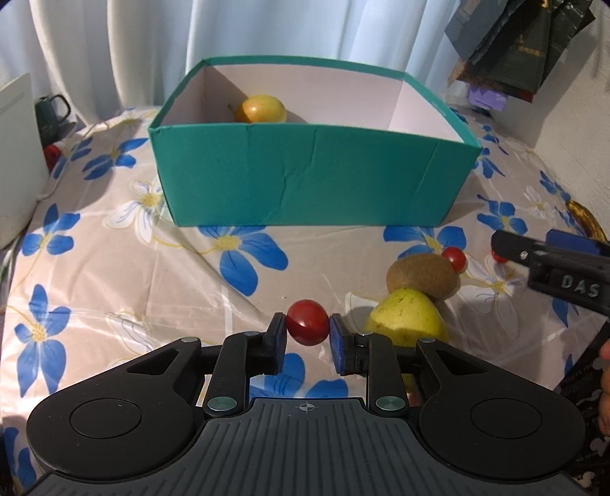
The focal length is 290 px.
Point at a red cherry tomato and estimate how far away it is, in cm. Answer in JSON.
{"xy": [307, 321], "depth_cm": 12.9}
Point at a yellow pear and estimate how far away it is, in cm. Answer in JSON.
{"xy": [263, 108], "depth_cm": 32.0}
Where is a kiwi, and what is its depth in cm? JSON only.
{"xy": [422, 276], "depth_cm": 21.5}
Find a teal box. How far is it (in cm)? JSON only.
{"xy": [312, 179], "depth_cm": 22.7}
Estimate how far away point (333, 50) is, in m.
0.494
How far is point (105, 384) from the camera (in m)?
0.058
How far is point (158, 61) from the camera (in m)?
0.377
